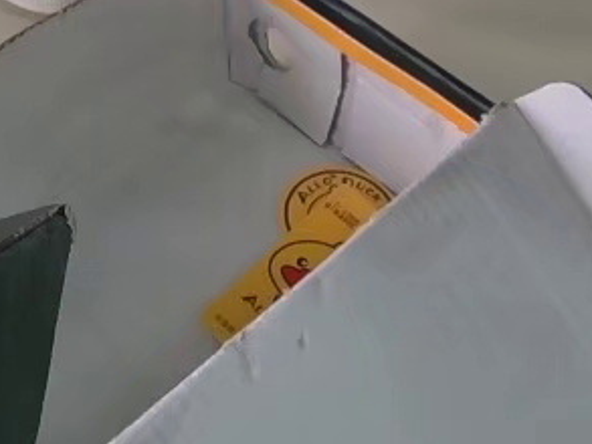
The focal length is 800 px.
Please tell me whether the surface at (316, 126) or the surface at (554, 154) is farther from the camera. the surface at (316, 126)
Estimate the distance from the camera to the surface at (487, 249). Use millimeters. approx. 207 millimetres
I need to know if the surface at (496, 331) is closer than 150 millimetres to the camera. no
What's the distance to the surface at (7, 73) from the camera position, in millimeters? approx. 253 millimetres
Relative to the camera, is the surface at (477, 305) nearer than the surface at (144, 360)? yes
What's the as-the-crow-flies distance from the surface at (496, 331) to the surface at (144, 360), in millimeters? approx. 111 millimetres
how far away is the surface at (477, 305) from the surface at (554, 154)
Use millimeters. approx. 53 millimetres
